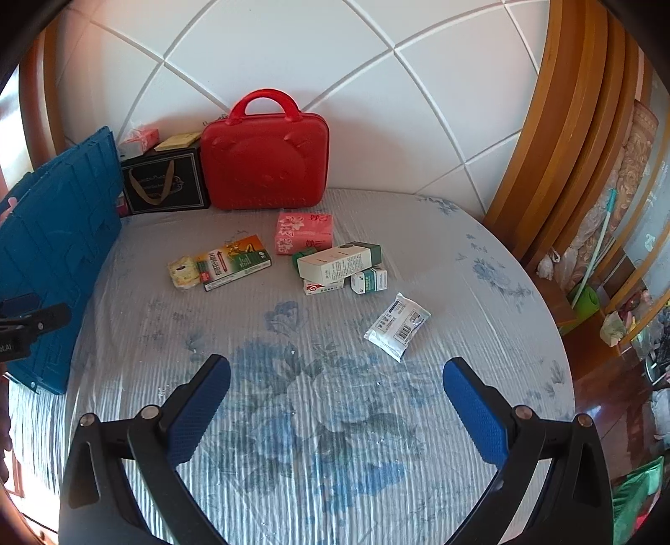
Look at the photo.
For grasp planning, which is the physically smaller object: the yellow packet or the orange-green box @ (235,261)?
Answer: yellow packet
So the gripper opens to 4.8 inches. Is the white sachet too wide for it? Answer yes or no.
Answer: no
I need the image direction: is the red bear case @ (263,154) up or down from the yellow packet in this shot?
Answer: up
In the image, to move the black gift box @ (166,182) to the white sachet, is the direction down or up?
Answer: down
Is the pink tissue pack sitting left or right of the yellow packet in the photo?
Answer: right
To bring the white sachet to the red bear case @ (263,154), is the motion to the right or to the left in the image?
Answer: left
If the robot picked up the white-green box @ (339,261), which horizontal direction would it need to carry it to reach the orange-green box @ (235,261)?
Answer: left
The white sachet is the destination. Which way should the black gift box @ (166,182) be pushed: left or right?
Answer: right
